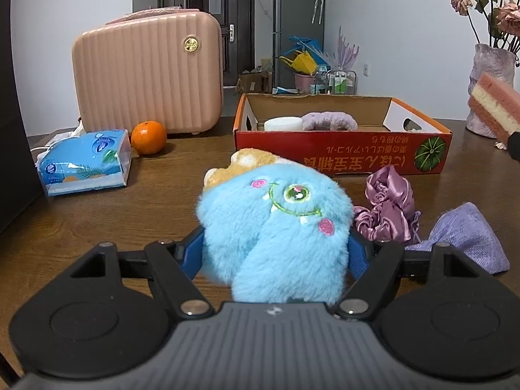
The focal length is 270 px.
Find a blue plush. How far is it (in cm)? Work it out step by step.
Pixel: (276, 223)
Edges: (204, 232), (348, 233)
Size in the image = √((348 - 204)² + (233 - 232)²) = 144 px
True size ≈ 7.1 cm
Distance from the camera = focal length · true size / size in the image = 270 · 7.1 / 144 = 13.3 cm
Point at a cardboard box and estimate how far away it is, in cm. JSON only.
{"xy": [393, 133], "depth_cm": 34.8}
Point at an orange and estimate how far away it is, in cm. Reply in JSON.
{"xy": [148, 136], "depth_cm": 41.9}
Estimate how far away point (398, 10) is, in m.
1.297
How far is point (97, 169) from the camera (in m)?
0.311
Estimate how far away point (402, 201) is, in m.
0.251
